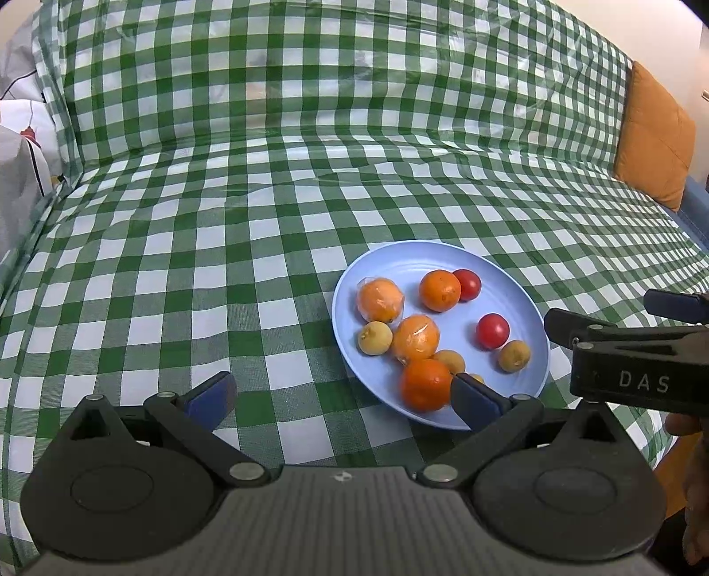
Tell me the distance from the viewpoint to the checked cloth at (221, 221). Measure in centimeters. 34.8 centimetres.
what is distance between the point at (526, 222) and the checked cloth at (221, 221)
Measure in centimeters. 41.1 centimetres.
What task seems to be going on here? Someone seems to be using hand-held grippers to pick up or place produce on a plate.
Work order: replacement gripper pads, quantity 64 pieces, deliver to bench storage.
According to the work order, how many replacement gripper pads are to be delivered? 64 pieces
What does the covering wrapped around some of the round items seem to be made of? Clear plastic film
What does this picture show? A gripper's two jaws are held over a checked cloth, next to a round plate of orange, red and yellowish-green fruit-like items, with another black device marked DAS at the right.
